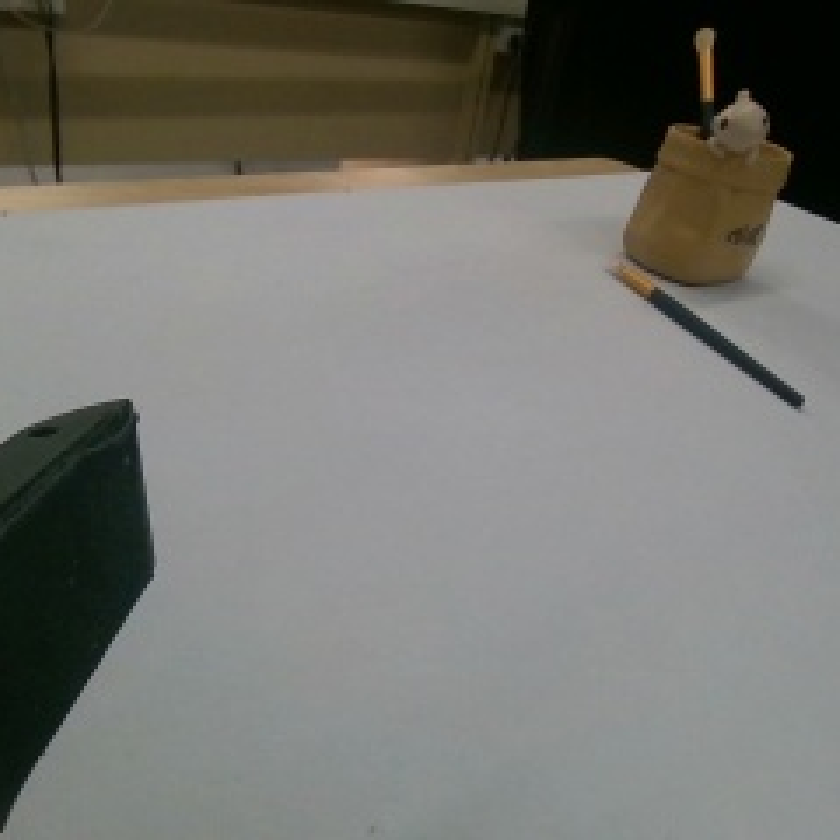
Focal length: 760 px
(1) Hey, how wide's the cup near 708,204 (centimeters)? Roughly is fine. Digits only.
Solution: 7
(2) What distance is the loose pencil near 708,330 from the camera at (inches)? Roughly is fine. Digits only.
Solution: 15
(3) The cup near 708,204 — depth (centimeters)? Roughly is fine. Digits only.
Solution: 42
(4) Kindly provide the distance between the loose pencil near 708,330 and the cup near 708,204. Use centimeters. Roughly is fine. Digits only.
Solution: 9
